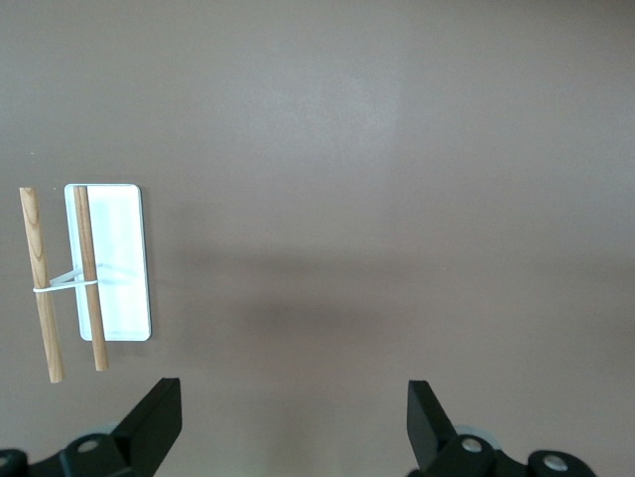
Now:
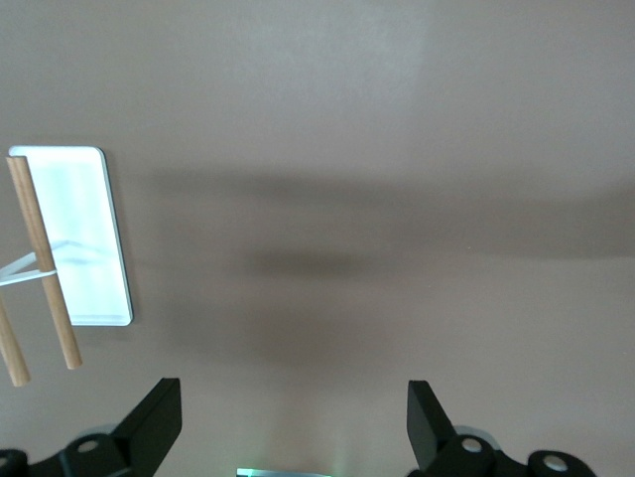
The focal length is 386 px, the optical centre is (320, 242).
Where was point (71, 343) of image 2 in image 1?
[102, 346]
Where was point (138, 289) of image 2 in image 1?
[158, 307]
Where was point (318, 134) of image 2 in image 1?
[316, 174]
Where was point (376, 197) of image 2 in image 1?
[363, 225]
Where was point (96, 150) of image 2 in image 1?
[135, 187]
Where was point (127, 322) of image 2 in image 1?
[146, 337]
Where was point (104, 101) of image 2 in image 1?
[145, 149]
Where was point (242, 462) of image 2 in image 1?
out of view
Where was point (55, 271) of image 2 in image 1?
[96, 281]
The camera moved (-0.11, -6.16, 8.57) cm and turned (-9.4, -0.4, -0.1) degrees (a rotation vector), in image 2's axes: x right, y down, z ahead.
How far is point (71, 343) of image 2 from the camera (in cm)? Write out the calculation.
Same point in image 1: (102, 346)
Lens distortion: small
Corrected for the turn = (102, 346) rotated by (9.4, 0.4, 0.1) degrees = (112, 280)
Disparity in y = 280 - 343 = -63 px
Pixels from centre = 280 - 242 = 38 px
Depth = (focal length · move down - pixels from centre · move ahead) / disparity = (386 · (-6.16) - 38 · 8.57) / (-63) = (-2377.76 - 325.66) / (-63) = -2703.42 / (-63) = 42.9 cm
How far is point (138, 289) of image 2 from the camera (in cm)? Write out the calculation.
Same point in image 1: (158, 307)
Lens distortion: small
Corrected for the turn = (158, 307) rotated by (9.4, 0.4, 0.1) degrees = (163, 243)
Disparity in y = 243 - 289 = -46 px
Pixels from centre = 243 - 242 = 1 px
Depth = (focal length · move down - pixels from centre · move ahead) / disparity = (386 · (-6.16) - 1 · 8.57) / (-46) = (-2377.76 - 8.57) / (-46) = -2386.33 / (-46) = 51.9 cm
